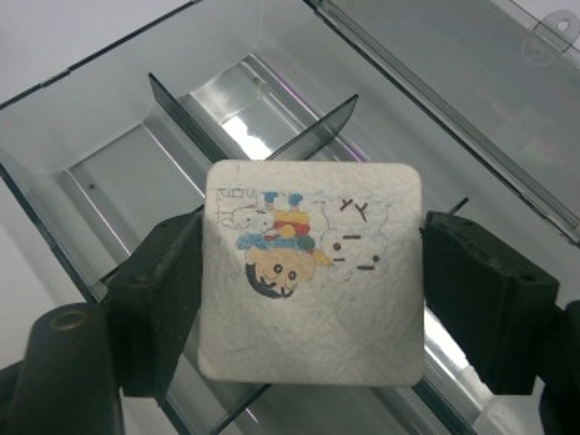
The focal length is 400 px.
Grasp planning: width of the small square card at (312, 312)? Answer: 5.2 cm
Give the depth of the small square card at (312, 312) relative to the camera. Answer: That's 9.3 cm.
